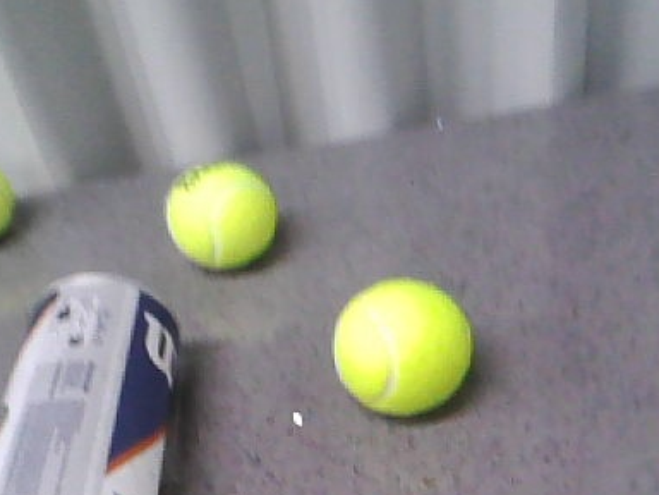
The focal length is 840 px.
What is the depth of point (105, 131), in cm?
67.2
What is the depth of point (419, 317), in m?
0.391
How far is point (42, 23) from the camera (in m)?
0.602
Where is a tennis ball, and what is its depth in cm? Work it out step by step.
Location: (404, 330)
Edges: (333, 347), (471, 347)
Size in pixels = 471 - 333 = 138 px
Actual size ~ 6.6 cm
Distance = focal length * actual size / size in pixels = 840 * 6.6 / 138 = 40.2 cm
